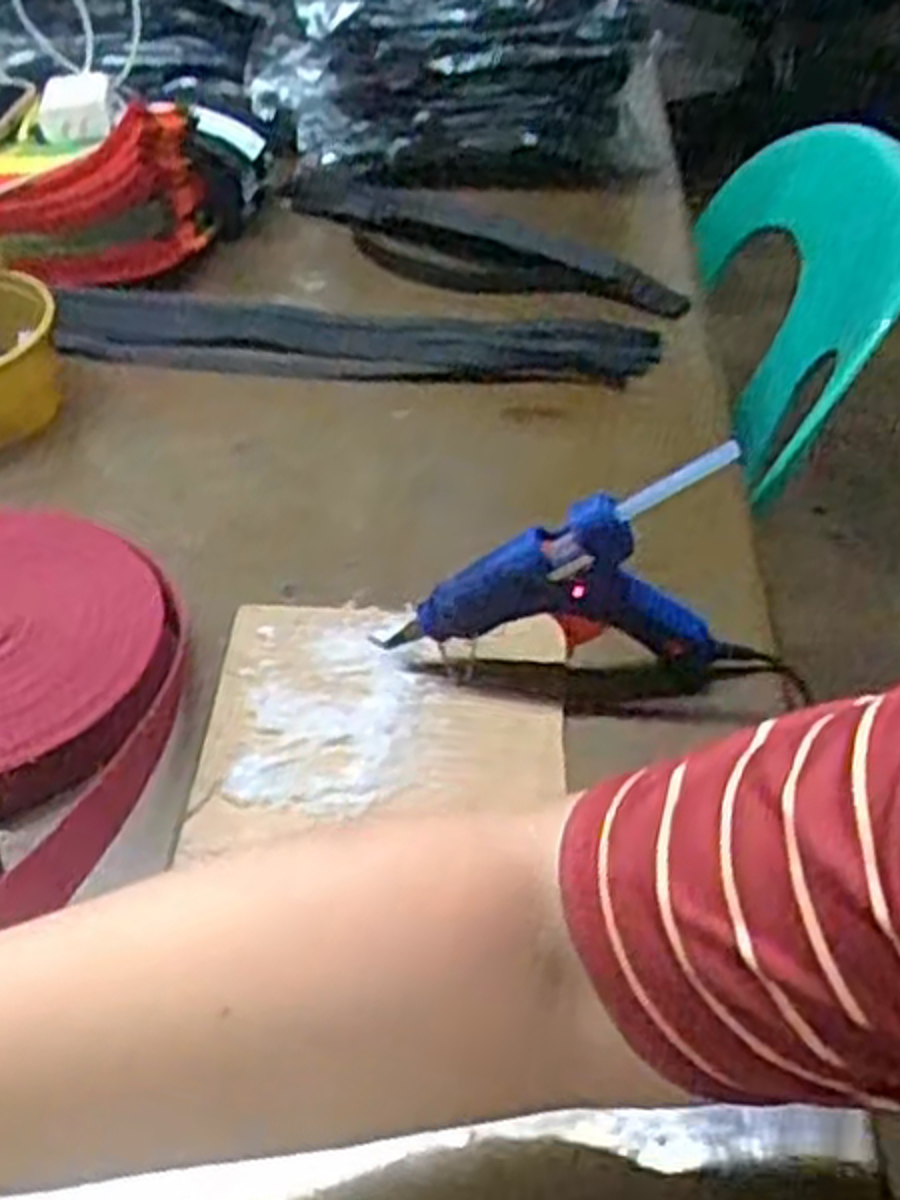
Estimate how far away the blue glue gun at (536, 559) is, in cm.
58.4
